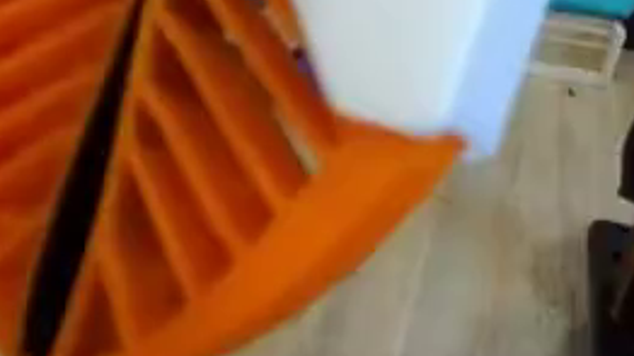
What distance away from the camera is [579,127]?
2.495 feet

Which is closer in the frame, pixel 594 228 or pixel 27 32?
pixel 27 32

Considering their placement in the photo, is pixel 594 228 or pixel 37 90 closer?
pixel 37 90

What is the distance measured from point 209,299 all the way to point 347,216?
2.2 cm

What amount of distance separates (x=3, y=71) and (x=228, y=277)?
5.3cm

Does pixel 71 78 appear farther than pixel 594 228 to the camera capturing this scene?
No

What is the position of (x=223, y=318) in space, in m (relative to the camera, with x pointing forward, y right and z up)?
(0.119, -0.013, -0.019)

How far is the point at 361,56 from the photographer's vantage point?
107 mm

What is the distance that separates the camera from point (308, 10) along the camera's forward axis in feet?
0.360

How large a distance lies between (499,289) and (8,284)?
42.7 cm

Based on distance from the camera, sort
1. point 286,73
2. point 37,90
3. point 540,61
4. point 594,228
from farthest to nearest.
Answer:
point 540,61, point 594,228, point 37,90, point 286,73

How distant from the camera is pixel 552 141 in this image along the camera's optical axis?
0.728 m

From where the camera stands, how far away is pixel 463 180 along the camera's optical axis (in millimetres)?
647

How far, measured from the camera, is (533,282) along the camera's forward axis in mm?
544

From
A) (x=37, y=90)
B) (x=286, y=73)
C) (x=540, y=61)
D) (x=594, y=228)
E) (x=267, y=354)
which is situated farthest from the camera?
(x=540, y=61)

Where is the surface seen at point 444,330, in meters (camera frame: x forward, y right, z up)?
(0.488, 0.068, -0.084)

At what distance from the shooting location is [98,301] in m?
0.127

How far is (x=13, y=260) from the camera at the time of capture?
0.138 metres

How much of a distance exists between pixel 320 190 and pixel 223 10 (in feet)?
0.096

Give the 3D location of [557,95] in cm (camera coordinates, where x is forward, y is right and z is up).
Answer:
(81.3, 20.9, 7.1)

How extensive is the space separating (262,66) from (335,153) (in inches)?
0.65

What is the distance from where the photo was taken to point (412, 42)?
0.343 feet
